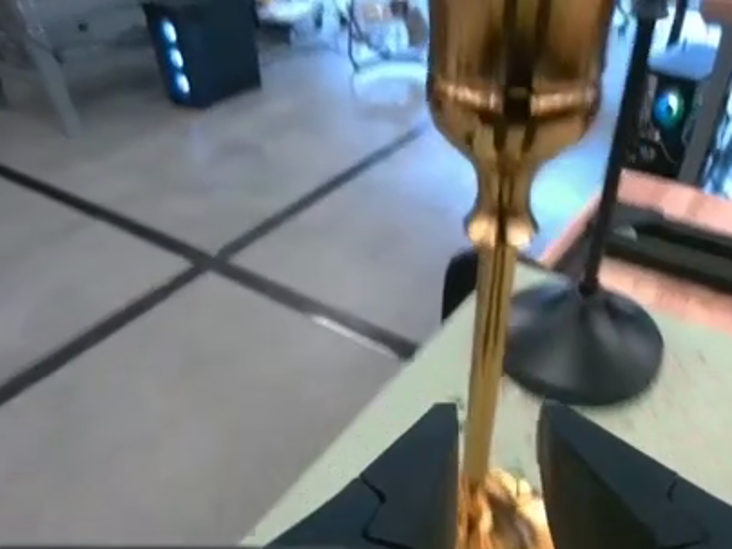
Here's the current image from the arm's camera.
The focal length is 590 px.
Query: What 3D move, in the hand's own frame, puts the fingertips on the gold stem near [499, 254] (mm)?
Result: left by 1, up by 33, forward by 6
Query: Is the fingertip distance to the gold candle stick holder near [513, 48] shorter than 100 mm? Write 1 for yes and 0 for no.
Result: 1
